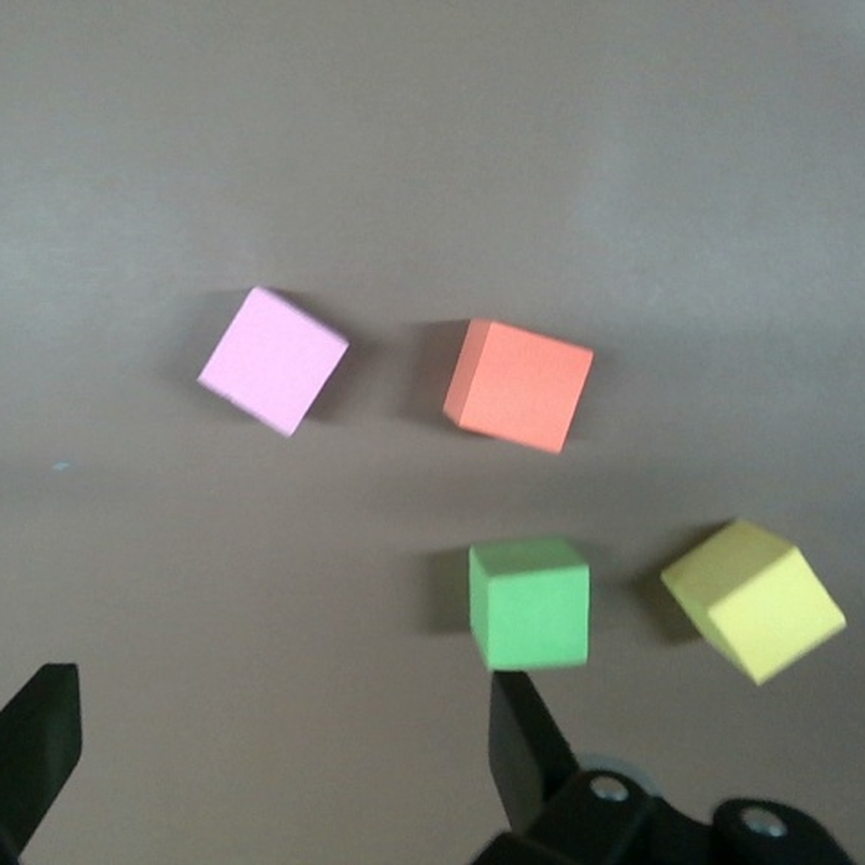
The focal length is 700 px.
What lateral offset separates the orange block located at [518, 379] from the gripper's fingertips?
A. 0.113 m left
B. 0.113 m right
B
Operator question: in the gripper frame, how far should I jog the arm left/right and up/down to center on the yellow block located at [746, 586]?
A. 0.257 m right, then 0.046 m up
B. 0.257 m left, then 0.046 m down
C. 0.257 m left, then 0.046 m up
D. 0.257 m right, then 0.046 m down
D
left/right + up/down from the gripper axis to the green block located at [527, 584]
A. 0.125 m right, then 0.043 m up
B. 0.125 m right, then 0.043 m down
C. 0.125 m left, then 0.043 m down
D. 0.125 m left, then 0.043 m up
B
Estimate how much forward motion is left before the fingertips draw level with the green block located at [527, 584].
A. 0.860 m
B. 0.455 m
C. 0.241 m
C
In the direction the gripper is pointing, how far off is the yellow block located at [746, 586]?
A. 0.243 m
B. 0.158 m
A
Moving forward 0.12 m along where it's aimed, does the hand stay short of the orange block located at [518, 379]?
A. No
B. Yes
B
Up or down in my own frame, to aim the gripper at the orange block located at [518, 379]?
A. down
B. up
B
